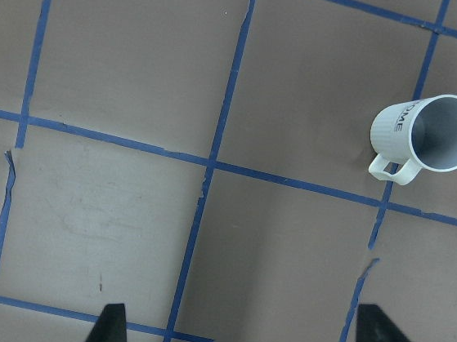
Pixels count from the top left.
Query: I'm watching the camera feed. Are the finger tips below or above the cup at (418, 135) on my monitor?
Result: below
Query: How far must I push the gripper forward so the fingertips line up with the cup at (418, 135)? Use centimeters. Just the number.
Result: 35
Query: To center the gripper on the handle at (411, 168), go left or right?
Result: right
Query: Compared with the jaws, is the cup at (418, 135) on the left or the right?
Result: right
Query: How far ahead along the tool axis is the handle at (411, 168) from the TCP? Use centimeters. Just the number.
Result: 26
